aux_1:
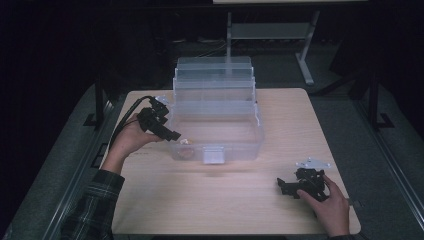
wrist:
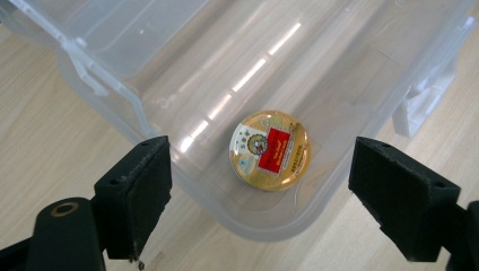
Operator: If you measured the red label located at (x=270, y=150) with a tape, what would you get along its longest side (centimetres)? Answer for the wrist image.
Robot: 3.6 centimetres
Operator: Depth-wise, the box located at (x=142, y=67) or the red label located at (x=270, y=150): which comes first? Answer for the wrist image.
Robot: The red label
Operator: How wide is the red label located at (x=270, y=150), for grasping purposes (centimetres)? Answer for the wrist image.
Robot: 1.5 centimetres
